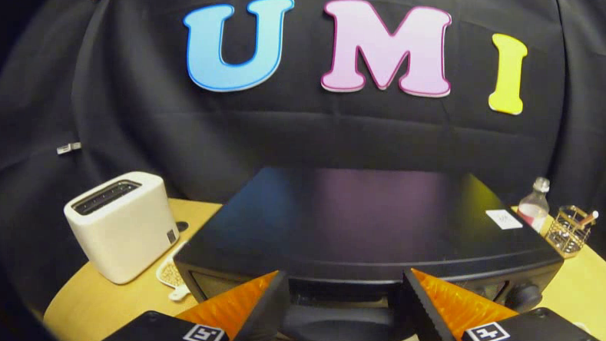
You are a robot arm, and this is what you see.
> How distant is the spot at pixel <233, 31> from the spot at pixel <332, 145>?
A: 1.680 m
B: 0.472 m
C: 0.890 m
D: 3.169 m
B
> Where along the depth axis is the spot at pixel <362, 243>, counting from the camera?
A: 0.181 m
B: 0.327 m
A
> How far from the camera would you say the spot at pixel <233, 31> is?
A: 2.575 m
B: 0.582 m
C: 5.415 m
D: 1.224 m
B
